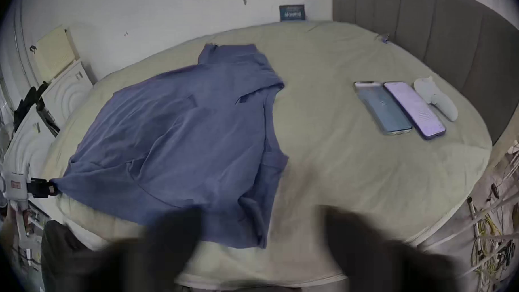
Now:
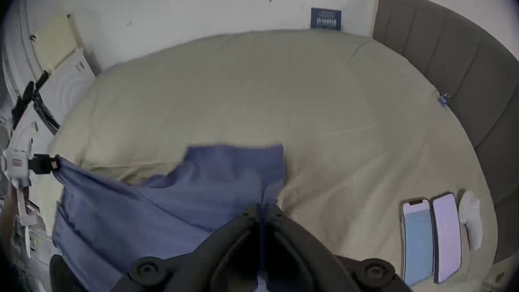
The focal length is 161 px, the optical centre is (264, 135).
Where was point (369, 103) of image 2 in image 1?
[319, 48]
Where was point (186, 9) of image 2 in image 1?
[175, 17]
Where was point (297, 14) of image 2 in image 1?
[268, 12]
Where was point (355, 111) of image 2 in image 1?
[308, 52]
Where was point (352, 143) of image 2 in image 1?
[305, 64]
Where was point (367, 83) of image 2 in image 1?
[319, 40]
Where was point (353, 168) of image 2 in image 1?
[307, 74]
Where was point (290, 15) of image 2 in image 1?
[262, 13]
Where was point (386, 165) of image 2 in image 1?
[334, 71]
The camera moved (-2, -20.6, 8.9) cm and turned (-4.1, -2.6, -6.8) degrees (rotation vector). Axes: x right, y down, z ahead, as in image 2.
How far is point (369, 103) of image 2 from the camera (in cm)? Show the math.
Same point in image 1: (319, 48)
Lens distortion: too large to triangulate
Depth: about 32.2 cm
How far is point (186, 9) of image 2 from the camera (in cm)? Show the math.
Same point in image 1: (175, 17)
Lens distortion: too large to triangulate
Depth: about 69.0 cm
